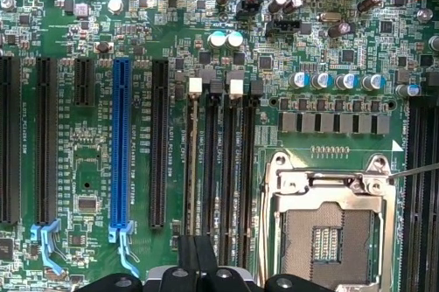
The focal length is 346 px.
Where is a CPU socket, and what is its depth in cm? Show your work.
Location: (327, 227)
Edges: (260, 229), (393, 232)
Apparent size = sqrt((393 - 260)^2 + (232 - 229)^2) = 133 px
Actual size: about 7.7 cm
Distance = focal length * actual size / apparent size = 346 * 7.7 / 133 = 20.0 cm
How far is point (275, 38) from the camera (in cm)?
19.2
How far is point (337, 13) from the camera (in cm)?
19.0
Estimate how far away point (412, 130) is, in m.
0.193
